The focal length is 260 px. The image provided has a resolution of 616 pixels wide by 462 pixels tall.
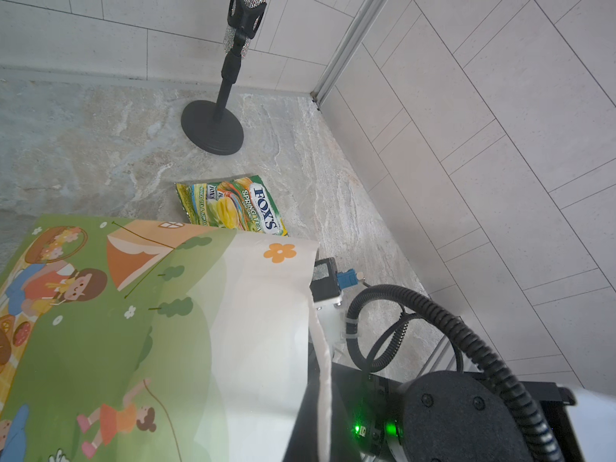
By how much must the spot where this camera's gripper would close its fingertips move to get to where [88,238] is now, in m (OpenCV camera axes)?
(-0.183, -0.048, 0.126)

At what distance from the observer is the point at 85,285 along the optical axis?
0.622ft

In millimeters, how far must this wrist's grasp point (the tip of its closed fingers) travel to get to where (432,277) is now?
704

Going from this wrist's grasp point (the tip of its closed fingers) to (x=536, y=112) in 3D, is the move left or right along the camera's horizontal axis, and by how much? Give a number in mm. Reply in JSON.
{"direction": "right", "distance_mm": 431}

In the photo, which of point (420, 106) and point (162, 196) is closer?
point (162, 196)

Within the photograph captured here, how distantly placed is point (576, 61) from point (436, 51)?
9.61 inches

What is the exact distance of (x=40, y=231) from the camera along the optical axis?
23.1 centimetres

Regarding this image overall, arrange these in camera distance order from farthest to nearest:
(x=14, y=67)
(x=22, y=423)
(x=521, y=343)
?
(x=521, y=343), (x=14, y=67), (x=22, y=423)

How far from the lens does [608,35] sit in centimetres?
40.0

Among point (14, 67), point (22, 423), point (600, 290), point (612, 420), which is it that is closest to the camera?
point (22, 423)

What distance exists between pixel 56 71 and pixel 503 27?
0.76m

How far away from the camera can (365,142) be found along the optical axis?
2.418 ft

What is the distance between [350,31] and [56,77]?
0.60 m

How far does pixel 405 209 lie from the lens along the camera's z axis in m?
0.70

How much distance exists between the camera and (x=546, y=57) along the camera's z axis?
0.45 m

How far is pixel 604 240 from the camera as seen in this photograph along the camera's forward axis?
0.46m

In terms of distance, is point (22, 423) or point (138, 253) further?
point (138, 253)

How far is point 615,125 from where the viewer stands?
16.36 inches

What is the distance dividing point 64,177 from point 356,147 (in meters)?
0.64

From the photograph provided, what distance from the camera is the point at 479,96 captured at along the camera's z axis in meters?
0.53

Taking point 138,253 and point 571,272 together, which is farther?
point 571,272

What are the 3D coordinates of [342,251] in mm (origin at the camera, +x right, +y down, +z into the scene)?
(74, 43, 546)

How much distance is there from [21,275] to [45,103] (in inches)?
12.02

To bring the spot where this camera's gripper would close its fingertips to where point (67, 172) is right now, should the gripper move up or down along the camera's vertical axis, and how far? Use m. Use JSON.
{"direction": "up", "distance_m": 0.126}

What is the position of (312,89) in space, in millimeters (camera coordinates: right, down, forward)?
(16, -391, 781)

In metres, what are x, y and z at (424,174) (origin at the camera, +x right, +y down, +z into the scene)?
(0.298, -0.133, 0.646)

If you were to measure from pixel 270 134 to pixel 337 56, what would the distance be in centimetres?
31.8
